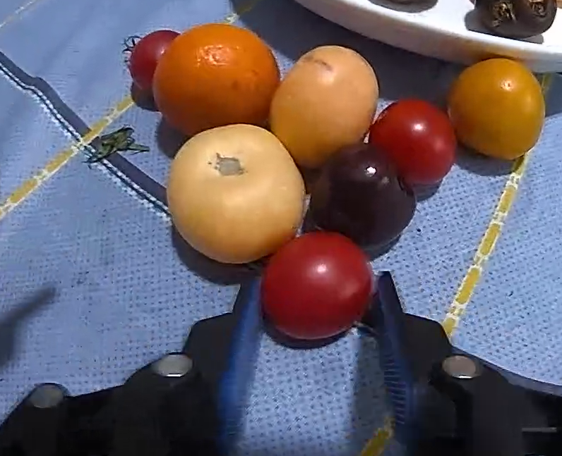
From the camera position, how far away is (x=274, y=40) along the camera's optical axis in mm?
195

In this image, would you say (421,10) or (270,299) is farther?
(421,10)

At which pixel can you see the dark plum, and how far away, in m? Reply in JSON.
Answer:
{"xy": [361, 194], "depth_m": 0.122}

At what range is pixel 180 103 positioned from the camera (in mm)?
141

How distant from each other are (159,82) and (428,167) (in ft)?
0.320

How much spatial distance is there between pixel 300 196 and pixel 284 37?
107 mm

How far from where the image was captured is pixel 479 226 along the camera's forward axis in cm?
14.3

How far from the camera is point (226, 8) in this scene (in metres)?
0.210

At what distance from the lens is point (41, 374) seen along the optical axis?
4.85 inches

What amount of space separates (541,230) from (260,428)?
118 mm

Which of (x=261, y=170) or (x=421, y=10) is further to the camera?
(x=421, y=10)

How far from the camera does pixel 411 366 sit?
0.083 meters

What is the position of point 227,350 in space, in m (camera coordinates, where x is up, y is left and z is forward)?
(-0.027, 0.012, 0.092)

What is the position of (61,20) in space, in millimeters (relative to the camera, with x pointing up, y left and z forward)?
(121, 138, 220)

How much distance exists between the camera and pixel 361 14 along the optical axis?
0.491 feet

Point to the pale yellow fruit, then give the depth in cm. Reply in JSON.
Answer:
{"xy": [236, 192], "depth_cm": 11.9}

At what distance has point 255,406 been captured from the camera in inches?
4.68

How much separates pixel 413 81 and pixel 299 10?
0.251 ft

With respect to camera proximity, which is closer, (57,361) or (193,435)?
(193,435)
